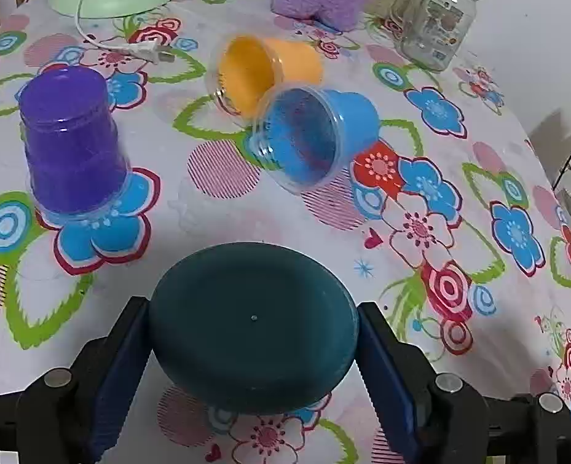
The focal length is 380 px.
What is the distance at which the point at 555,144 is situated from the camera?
0.78 meters

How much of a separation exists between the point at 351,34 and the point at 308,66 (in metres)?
0.22

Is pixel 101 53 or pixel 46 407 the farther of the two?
pixel 101 53

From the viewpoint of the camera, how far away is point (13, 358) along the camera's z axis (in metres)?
0.17

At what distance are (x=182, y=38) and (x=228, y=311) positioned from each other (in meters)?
0.36

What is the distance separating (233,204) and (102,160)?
9.6 centimetres

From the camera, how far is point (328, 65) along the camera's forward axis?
1.306 feet

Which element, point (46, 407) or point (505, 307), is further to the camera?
point (505, 307)

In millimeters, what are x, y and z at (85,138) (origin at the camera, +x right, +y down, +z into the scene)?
(-111, -51, 184)

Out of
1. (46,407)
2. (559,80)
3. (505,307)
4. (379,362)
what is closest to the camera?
(46,407)

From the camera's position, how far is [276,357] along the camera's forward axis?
10.0 cm

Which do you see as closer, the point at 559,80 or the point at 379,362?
the point at 379,362

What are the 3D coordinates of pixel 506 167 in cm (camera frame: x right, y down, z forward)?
(26.6, -7.2, 39.3)

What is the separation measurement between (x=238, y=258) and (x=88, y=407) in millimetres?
66

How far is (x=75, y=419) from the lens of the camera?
0.07 meters

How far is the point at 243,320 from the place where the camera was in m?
0.11

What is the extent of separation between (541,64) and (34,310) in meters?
0.89

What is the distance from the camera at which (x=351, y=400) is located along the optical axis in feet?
0.69

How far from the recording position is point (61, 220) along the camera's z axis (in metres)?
0.22

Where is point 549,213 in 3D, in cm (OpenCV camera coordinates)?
(32.0, -1.6, 37.5)

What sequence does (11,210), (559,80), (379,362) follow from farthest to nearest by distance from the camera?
(559,80) > (11,210) > (379,362)

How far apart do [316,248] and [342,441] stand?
0.13m

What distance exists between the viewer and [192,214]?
9.84 inches
